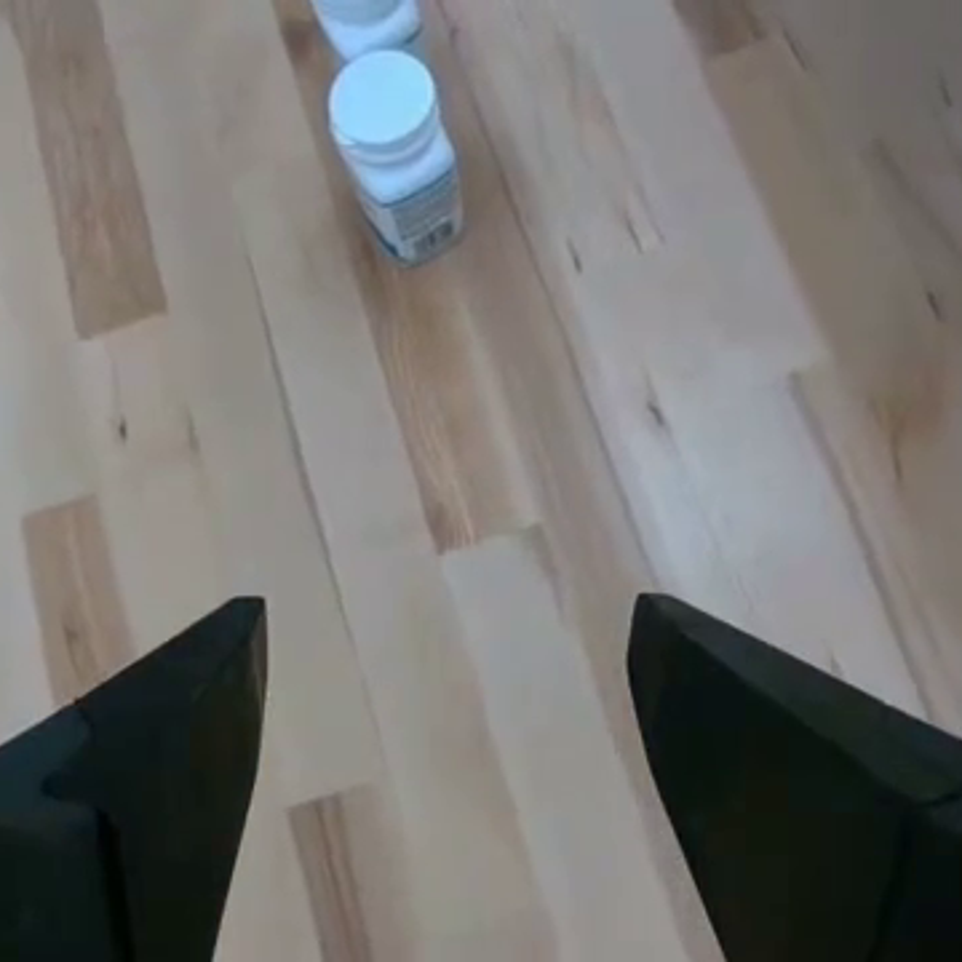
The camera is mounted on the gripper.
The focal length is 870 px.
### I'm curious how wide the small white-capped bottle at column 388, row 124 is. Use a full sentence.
A grasp on the small white-capped bottle at column 388, row 124 requires a jaw opening of about 4.0 cm.

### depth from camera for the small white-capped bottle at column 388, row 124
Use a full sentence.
The distance from the camera to the small white-capped bottle at column 388, row 124 is 31.7 cm.

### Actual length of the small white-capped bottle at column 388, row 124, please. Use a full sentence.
The real-world length of the small white-capped bottle at column 388, row 124 comes to approximately 8.9 cm.

